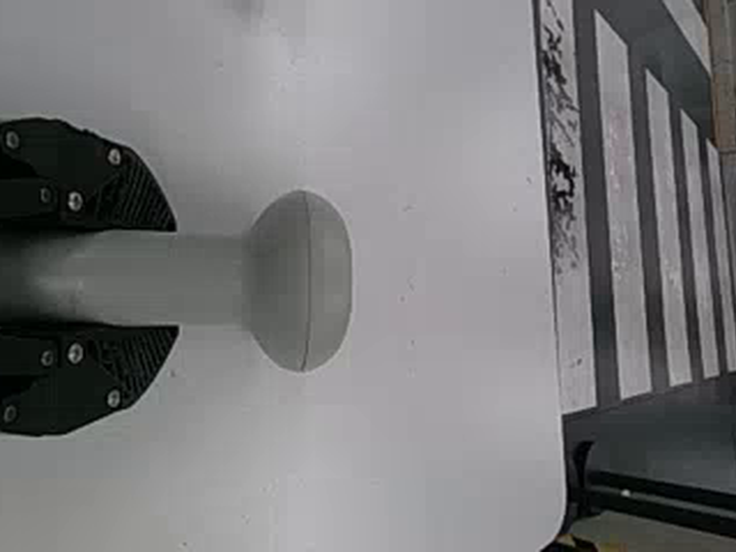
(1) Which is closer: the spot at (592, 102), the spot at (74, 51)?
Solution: the spot at (74, 51)
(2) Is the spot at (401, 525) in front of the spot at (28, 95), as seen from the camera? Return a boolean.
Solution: false
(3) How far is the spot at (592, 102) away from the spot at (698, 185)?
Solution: 235 centimetres
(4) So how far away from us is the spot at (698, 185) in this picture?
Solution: 452 centimetres
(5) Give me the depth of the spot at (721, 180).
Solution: 538 centimetres
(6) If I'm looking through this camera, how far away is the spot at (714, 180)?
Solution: 511 centimetres
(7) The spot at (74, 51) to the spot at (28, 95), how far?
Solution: 3 centimetres
